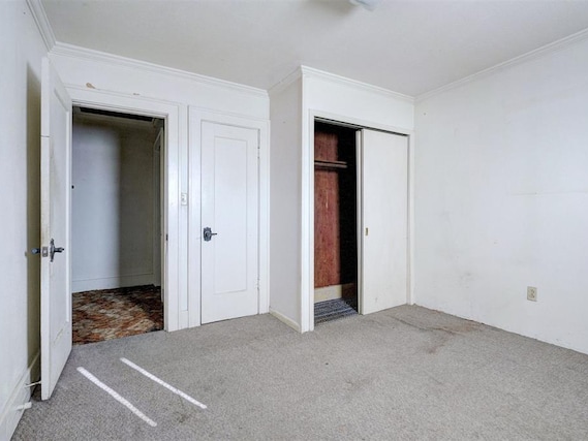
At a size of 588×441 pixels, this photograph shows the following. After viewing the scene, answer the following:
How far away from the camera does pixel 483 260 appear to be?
3.12 metres

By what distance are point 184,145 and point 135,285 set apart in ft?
9.40

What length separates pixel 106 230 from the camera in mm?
4834

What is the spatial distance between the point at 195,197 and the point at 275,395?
1.94m

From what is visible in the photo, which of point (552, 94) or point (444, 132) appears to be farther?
point (444, 132)

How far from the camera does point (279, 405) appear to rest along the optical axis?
1.85 m

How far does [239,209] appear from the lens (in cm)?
342

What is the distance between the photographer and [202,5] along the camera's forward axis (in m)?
2.12

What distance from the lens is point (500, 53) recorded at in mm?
2693

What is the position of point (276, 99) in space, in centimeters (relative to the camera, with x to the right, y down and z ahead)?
(-18, -128, 344)

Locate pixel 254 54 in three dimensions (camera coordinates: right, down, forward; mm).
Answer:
(-325, -1391, 2733)

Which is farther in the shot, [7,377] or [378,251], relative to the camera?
[378,251]

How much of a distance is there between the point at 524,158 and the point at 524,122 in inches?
12.4

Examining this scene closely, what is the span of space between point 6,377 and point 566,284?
146 inches

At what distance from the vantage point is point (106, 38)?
252 centimetres

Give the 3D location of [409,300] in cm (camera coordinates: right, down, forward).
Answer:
(138, 95, 382)

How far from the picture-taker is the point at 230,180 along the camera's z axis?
3.37m

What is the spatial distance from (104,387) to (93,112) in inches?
145

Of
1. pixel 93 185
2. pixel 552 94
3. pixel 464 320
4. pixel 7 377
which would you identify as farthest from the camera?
pixel 93 185

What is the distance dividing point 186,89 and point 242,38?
89 cm

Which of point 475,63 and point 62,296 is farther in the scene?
point 475,63

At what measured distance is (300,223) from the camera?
3025 millimetres

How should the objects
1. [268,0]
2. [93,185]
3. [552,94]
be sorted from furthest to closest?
[93,185]
[552,94]
[268,0]
